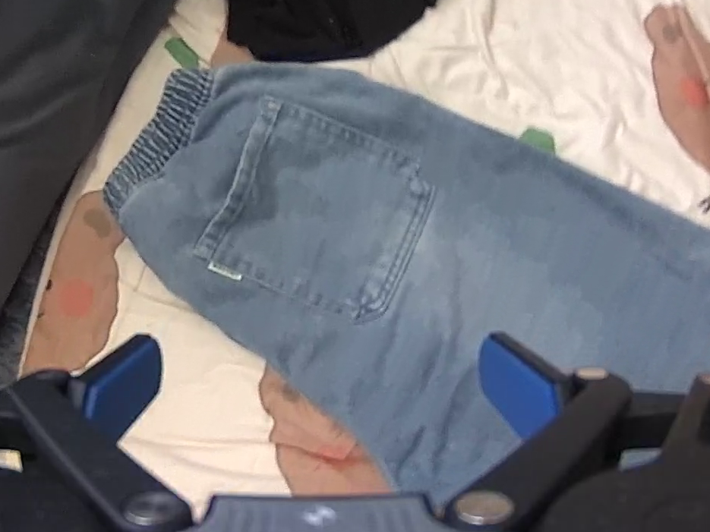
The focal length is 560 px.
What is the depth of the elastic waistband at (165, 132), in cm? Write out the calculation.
Actual size ≈ 15.8 cm
Opposite edges: (115, 216), (202, 70)
Apparent size = √((202 − 115)² + (216 − 70)²) = 170 px
Depth = focal length × actual size ÷ apparent size = 560 × 15.8 ÷ 170 = 52.0 cm
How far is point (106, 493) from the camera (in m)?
0.064
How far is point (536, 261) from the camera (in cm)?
44.6
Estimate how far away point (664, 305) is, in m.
0.410
